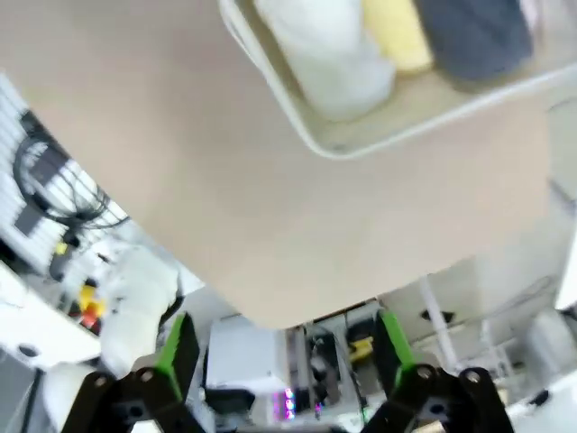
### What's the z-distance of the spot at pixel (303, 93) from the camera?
Approximately 248 millimetres.

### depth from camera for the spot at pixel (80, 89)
Approximately 306 millimetres.

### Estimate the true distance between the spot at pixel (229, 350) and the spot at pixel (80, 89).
Approximately 1856 millimetres.

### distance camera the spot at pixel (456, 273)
Approximately 2015 millimetres.

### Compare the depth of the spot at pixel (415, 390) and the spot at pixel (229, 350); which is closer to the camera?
The spot at pixel (415, 390).

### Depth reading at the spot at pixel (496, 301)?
Approximately 2306 millimetres.

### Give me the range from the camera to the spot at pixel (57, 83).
Approximately 295 millimetres.

